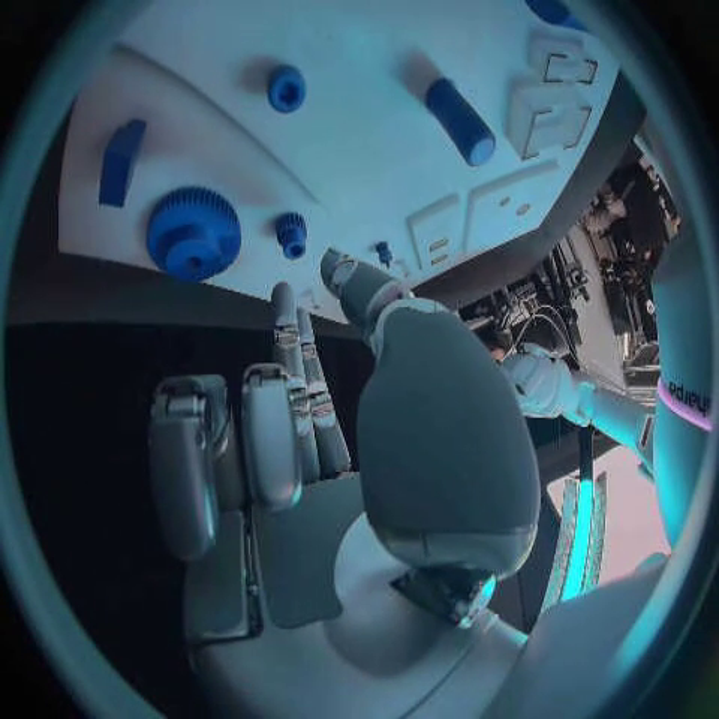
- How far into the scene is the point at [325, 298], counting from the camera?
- around 265 millimetres
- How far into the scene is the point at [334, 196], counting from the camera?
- around 123 millimetres
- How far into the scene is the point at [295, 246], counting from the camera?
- around 133 millimetres
